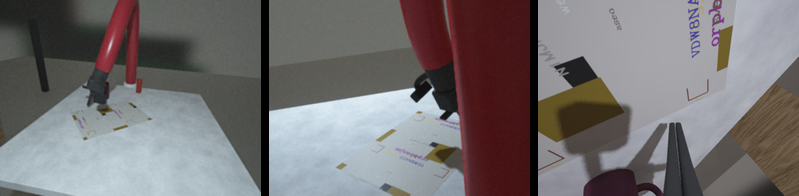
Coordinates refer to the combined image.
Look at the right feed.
What's the distance between the point at x=628, y=164 and the point at x=759, y=159, in inches?
50.2

the point at x=592, y=19 or the point at x=628, y=164 nearer to camera
point at x=592, y=19

Is the point at x=748, y=55 nearer to the camera than the point at x=776, y=72, or the other way round?
point at x=748, y=55

What is the distance between the camera and the point at x=646, y=104, in inches?
5.1

Can you tell me whether the point at x=635, y=119 or the point at x=759, y=159 is closer to the camera?
point at x=635, y=119

Between the point at x=592, y=19 and the point at x=646, y=104, how far is it, in inches?
3.0

What is the Euclidean distance between the point at x=635, y=119 and the point at x=748, y=55, in inches?
5.4

